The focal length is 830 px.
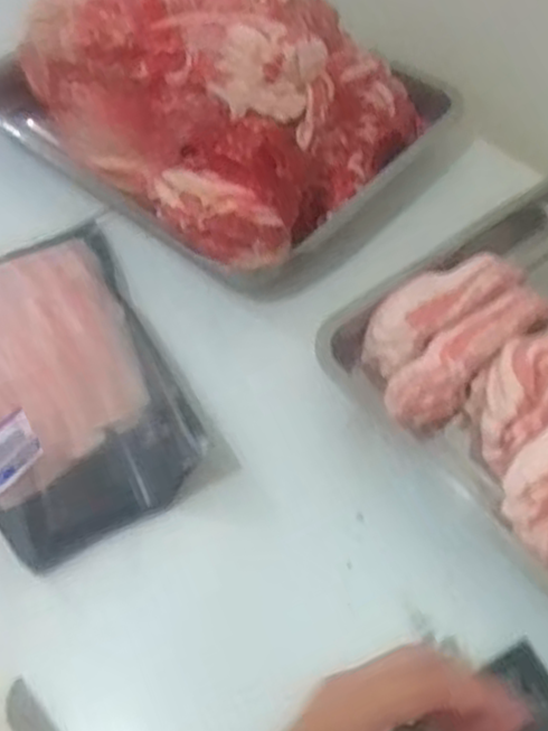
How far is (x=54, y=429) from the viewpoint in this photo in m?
0.66

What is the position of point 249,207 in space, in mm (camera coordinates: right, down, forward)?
(-21, -135, 697)

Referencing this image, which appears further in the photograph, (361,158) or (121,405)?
(361,158)

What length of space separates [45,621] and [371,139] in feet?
1.65

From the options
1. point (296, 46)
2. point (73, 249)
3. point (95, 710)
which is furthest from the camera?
point (73, 249)

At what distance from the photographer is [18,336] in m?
0.69

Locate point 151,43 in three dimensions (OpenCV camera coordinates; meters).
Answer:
(-0.107, -0.281, 0.699)

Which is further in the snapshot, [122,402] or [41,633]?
[122,402]

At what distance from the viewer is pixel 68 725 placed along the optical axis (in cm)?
57.8

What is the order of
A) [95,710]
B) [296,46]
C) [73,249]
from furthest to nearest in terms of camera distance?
[73,249]
[296,46]
[95,710]

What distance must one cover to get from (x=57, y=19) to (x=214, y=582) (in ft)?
1.73

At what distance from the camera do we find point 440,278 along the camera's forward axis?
690 millimetres

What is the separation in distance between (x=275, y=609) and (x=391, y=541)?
9.7cm

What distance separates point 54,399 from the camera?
672 millimetres

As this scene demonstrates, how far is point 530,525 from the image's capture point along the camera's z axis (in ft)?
1.94

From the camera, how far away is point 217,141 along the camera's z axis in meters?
0.70

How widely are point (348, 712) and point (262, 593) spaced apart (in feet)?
0.73

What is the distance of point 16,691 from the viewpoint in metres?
0.58

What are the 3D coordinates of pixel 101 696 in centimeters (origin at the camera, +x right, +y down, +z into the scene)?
(-11.8, 22.5, 58.6)

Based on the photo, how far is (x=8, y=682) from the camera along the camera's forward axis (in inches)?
22.95

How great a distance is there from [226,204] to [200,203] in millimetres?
22

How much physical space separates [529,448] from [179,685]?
0.30 m
